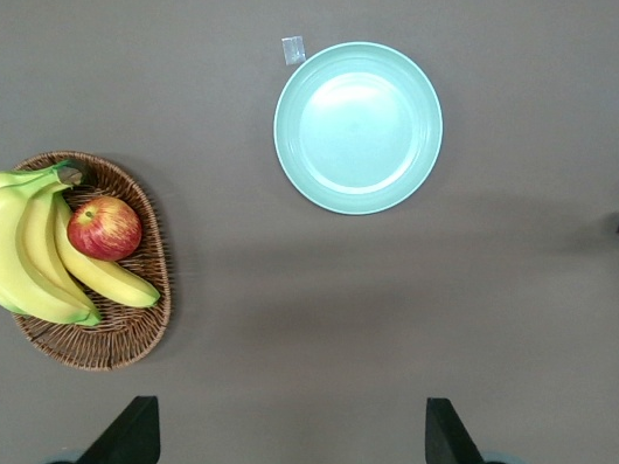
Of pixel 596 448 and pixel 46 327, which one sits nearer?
pixel 46 327

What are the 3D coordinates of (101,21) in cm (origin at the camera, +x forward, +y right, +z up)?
(53.2, -24.2, 24.5)

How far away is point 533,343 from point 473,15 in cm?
42.7

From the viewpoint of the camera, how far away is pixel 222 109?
54.9 cm

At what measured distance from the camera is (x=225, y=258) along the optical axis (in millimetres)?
585

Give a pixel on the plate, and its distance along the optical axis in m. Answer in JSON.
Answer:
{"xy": [357, 126], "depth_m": 0.547}

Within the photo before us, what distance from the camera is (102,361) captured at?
0.588m

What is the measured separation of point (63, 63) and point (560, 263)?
665mm

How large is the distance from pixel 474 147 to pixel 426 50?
130 mm

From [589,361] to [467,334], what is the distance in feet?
0.582

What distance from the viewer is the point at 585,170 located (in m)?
0.557

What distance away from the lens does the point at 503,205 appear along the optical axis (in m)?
0.567

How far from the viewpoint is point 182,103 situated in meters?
0.548

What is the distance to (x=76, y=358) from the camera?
587 mm

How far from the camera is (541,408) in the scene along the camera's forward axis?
24.44 inches

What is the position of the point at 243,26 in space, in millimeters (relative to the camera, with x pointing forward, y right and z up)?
(530, -76, 240)

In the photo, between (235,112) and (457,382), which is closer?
(235,112)

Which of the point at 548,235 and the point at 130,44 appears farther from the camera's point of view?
the point at 548,235
